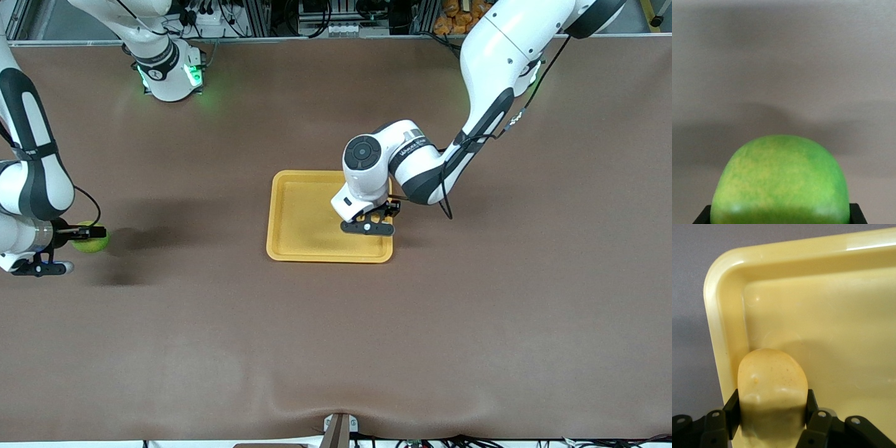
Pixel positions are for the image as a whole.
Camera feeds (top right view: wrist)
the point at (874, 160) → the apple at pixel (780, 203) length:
0.149 meters.
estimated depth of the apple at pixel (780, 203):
0.115 meters.
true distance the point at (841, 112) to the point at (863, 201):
0.107 meters.
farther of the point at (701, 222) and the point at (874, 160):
The point at (874, 160).
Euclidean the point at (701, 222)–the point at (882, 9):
0.184 meters.
